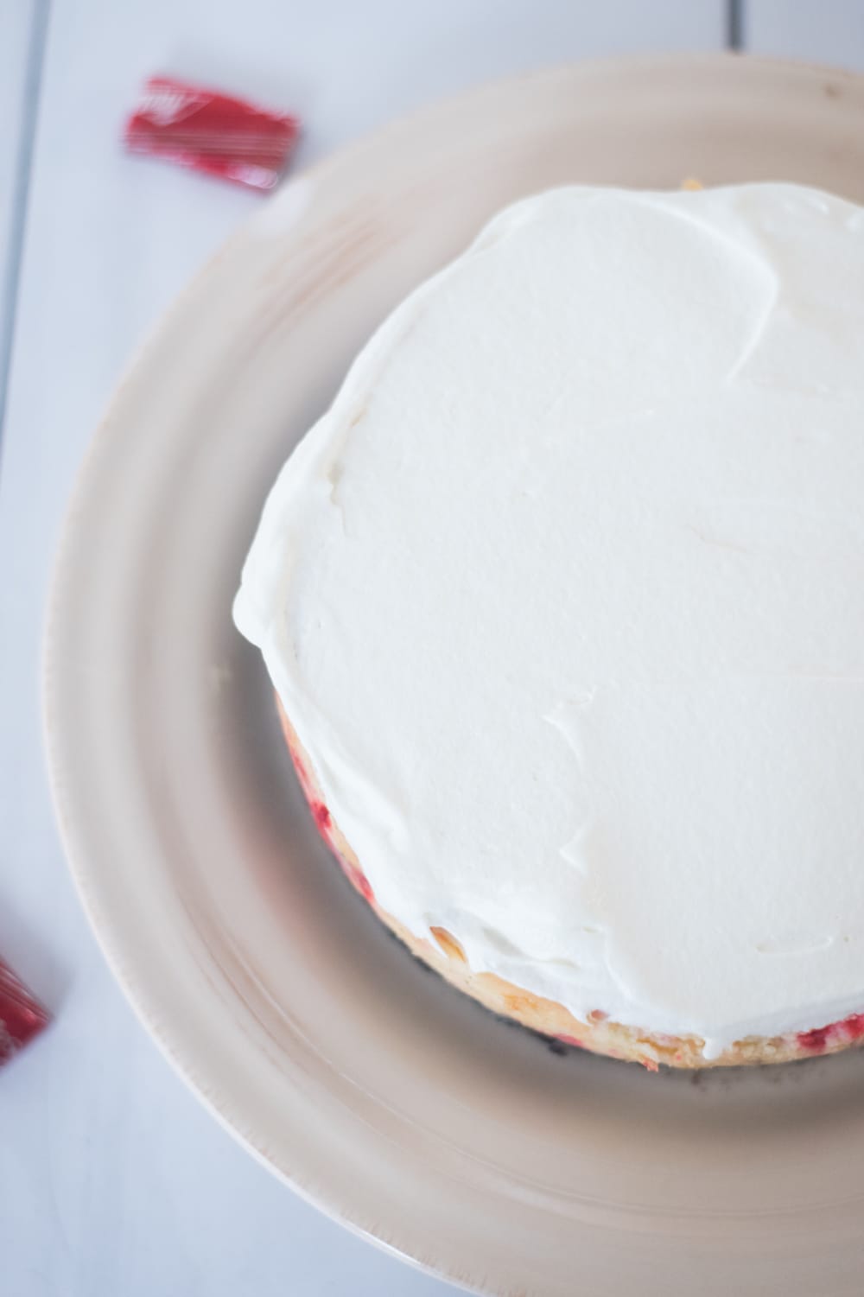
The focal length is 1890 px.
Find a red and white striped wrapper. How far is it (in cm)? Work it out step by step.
Pixel: (212, 132)
Edge pixels: (134, 111), (291, 153)
Size in pixels = sqrt((291 - 134)^2 + (153 - 111)^2) = 163 px
True size ≈ 3.8 cm
Distance = focal length * true size / size in pixels = 1890 * 3.8 / 163 = 44.1 cm
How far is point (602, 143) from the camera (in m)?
0.406
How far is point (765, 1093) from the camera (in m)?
0.355
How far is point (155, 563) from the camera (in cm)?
38.0
